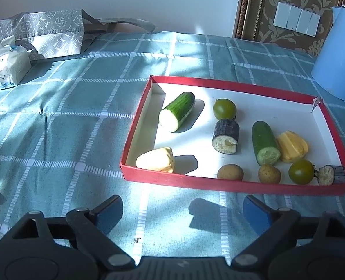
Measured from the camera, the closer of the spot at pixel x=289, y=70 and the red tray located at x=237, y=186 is the red tray located at x=237, y=186.
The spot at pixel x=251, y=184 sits two hundred twenty-four millimetres from the camera.
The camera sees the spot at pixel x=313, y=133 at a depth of three hundred seventeen millimetres.
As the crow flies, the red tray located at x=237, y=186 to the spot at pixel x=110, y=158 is one hundred sixty-two millimetres.
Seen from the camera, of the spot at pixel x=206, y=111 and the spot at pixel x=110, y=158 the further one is the spot at pixel x=206, y=111.
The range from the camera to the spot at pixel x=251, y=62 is four hundred seventy-nine millimetres.
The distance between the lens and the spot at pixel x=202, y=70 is four hundred thirty-seven millimetres.
